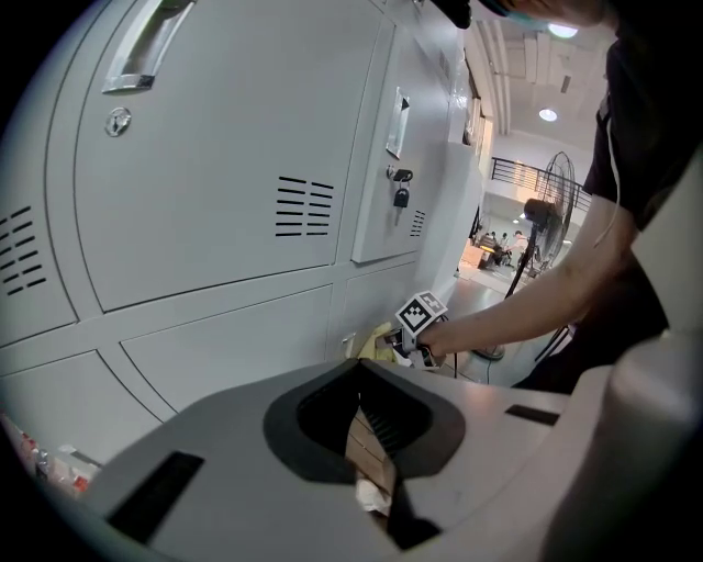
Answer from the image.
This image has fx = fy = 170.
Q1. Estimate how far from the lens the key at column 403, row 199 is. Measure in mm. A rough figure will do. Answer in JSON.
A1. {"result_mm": 207}

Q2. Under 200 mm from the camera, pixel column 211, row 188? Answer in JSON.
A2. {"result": true}

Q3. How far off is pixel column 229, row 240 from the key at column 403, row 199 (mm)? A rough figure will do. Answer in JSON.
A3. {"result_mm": 209}

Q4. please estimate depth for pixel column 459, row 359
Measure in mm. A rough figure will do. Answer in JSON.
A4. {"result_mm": 908}

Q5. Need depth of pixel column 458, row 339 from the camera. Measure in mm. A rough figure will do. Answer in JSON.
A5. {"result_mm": 278}

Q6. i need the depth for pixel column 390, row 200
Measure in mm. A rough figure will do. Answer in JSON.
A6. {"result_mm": 243}

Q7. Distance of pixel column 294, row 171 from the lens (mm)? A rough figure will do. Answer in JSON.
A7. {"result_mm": 141}

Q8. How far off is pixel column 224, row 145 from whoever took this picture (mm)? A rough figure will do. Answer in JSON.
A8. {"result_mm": 89}

